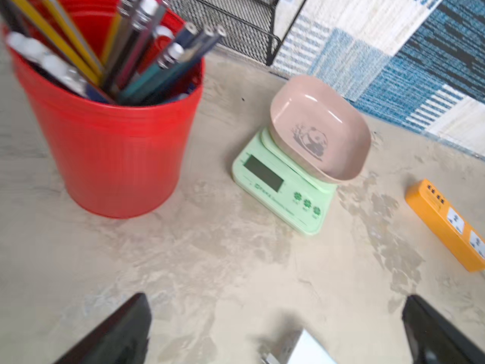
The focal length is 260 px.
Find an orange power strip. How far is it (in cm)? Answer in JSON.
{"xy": [433, 208], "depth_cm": 41.7}
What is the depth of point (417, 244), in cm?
40.1
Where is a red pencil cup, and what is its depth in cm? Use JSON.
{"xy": [118, 147], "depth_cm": 16.1}
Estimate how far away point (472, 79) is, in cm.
50.9
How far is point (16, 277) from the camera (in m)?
0.20
